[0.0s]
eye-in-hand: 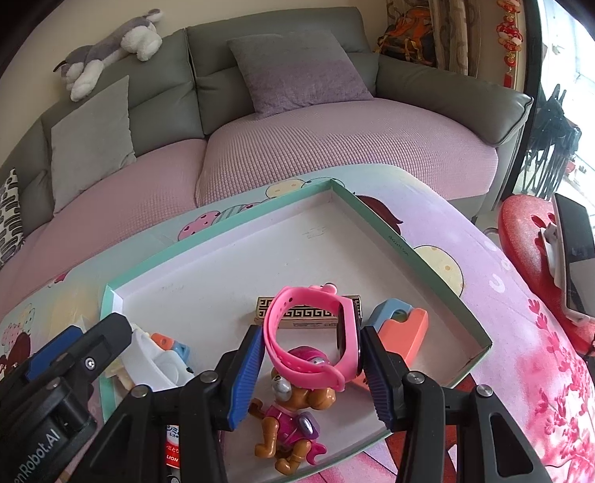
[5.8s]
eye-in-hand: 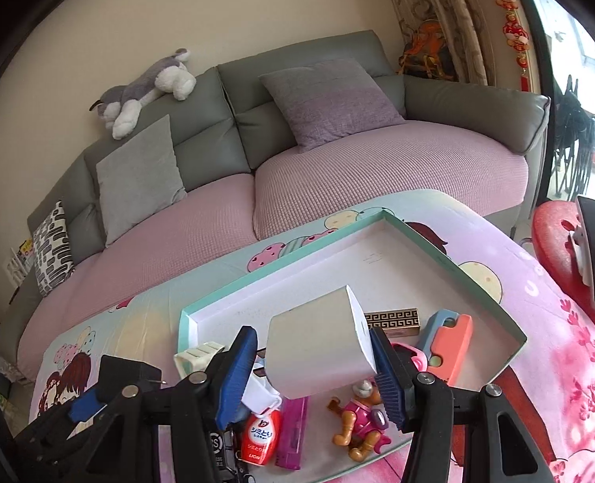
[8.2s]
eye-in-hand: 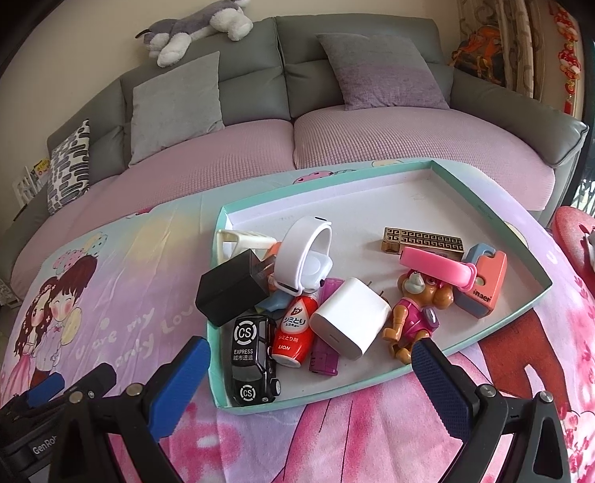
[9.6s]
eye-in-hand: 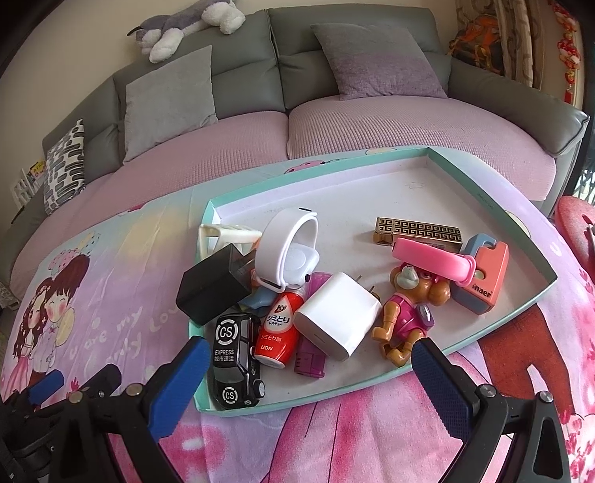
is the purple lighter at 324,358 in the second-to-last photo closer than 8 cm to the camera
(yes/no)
no

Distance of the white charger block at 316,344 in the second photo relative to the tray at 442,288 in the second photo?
about 18.6 cm

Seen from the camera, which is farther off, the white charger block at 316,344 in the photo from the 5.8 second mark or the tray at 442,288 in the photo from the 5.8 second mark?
the tray

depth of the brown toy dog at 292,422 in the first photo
about 11.0 cm

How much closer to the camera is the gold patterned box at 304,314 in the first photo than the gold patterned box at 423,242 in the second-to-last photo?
3.2 cm

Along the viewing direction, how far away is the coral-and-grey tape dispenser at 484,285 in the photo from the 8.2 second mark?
about 15.0 cm

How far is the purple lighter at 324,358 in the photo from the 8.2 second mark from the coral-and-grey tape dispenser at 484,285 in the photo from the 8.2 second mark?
about 14.0 cm

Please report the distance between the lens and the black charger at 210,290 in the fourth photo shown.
about 15.4 cm

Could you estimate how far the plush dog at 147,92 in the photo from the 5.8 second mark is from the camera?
about 80.3 cm

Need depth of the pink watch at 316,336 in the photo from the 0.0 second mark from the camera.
about 17.1 cm

